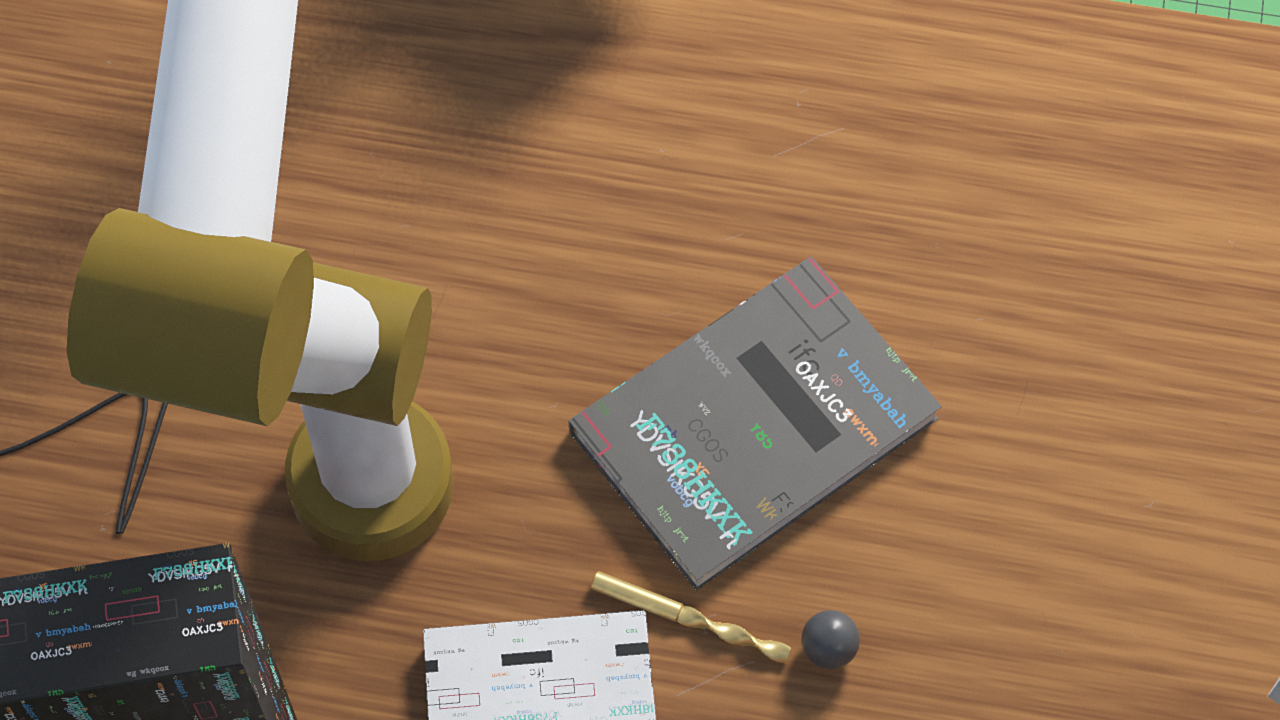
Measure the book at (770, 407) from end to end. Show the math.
Real span: about 18.0 cm
Edge pixels: (630, 507), (876, 332)
Apparent span = sqrt((876 - 630)^2 + (507 - 332)^2) = 302 px
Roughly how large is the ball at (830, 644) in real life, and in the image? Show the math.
Real span: about 3.2 cm
Edge pixels: (830, 610), (830, 668)
Apparent span = 668 - 610 = 58 px
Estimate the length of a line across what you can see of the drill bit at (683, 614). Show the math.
Real span: about 11.7 cm
Edge pixels: (593, 579), (788, 655)
Apparent span = sqrt((788 - 593)^2 + (655 - 579)^2) = 209 px
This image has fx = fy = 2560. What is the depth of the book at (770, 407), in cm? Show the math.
Distance = focal length * real span / apparent span = 2560 * 18.0 / 302 = 152.6 cm
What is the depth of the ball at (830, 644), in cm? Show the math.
Distance = focal length * real span / apparent span = 2560 * 3.2 / 58 = 141.2 cm
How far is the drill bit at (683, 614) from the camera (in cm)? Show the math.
Distance = focal length * real span / apparent span = 2560 * 11.7 / 209 = 143.3 cm
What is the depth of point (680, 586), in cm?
144.6
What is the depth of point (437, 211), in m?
1.546
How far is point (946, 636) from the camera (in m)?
1.435
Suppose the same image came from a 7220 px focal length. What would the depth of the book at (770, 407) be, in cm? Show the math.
Distance = focal length * real span / apparent span = 7220 * 18.0 / 302 = 430.3 cm
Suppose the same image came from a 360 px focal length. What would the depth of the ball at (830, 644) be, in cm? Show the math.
Distance = focal length * real span / apparent span = 360 * 3.2 / 58 = 19.9 cm
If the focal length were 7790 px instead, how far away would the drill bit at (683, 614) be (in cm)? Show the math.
Distance = focal length * real span / apparent span = 7790 * 11.7 / 209 = 436.1 cm
